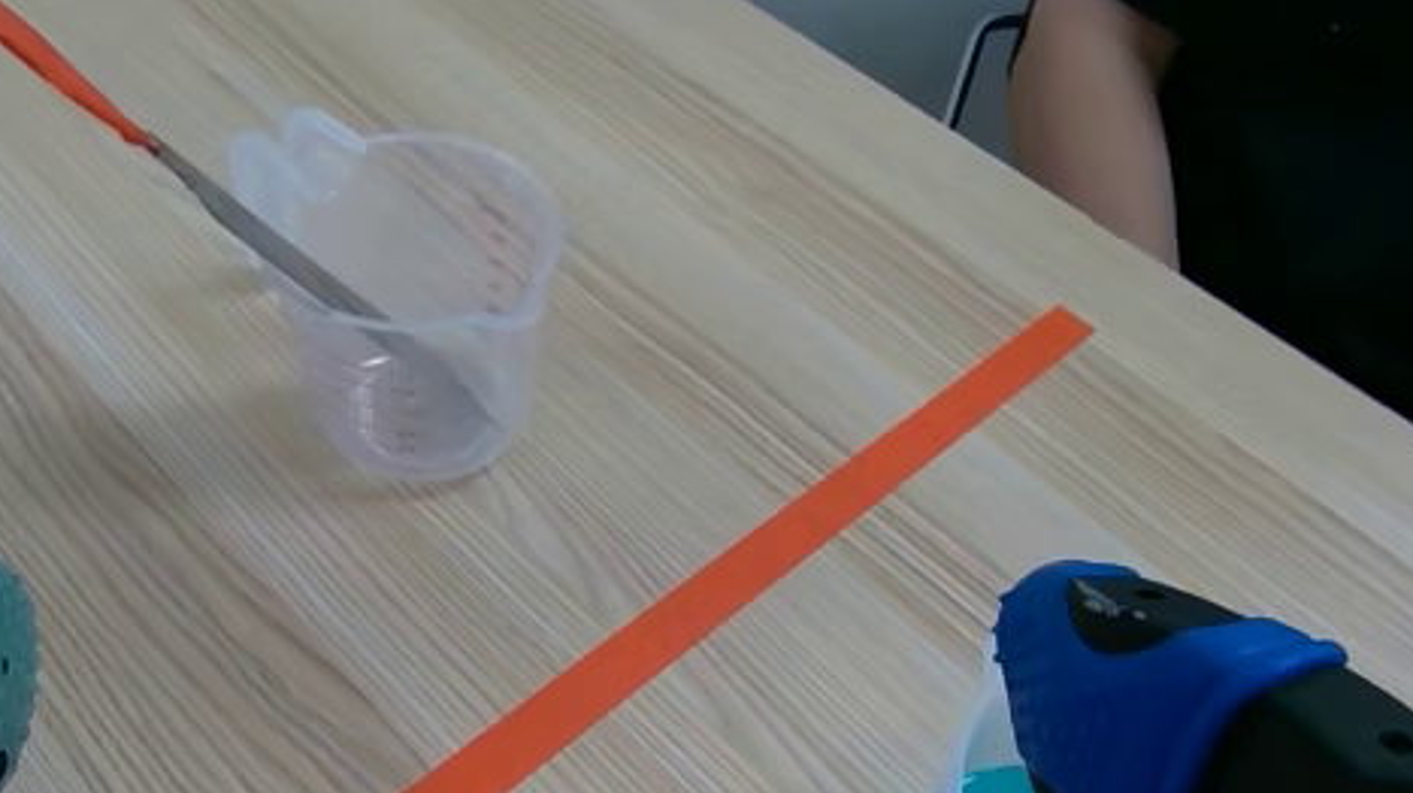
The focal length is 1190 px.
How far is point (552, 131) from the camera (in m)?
0.537
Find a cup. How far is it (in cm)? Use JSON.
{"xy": [437, 228], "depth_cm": 41.0}
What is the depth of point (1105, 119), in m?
0.636
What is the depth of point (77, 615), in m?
0.372
